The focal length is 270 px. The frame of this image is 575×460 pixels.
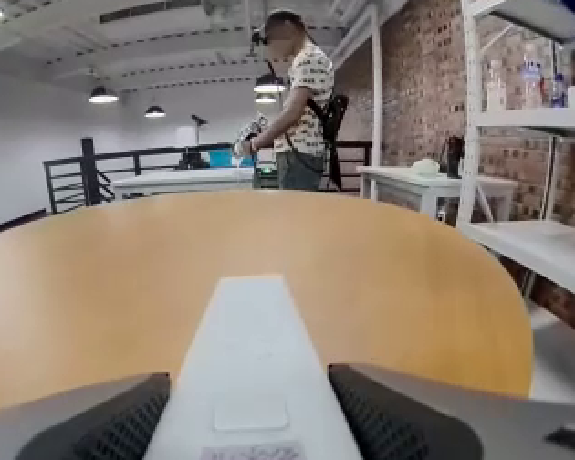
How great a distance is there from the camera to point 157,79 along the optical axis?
4243 mm

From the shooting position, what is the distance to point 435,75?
7.083ft

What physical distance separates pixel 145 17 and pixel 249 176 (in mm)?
2861

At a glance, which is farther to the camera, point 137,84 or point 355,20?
point 137,84

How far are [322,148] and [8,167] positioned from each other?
4226 millimetres

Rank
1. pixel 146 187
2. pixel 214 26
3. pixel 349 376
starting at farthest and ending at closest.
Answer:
1. pixel 214 26
2. pixel 146 187
3. pixel 349 376

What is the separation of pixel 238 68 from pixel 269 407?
5251mm

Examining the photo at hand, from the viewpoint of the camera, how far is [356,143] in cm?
315.1

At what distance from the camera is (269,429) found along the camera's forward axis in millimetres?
65

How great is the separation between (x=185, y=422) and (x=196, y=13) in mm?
3802

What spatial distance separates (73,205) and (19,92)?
204.0 centimetres

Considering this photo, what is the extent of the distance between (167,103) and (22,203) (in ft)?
9.786

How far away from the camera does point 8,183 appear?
8.729ft

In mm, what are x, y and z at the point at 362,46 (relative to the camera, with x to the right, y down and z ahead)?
(1072, -2465, 3372)

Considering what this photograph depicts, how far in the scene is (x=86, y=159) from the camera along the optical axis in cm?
267.8

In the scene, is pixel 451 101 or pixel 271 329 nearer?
pixel 271 329

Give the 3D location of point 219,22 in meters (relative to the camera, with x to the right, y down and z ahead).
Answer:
(-0.774, -2.664, 2.986)

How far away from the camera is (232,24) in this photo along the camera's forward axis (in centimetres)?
314.0

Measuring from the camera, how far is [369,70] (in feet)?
10.838

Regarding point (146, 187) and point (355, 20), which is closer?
point (146, 187)

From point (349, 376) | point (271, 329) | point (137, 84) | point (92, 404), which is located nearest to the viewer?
point (92, 404)

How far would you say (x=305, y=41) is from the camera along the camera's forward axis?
135.4 centimetres

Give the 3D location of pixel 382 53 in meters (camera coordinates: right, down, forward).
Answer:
(1.171, -2.068, 2.954)
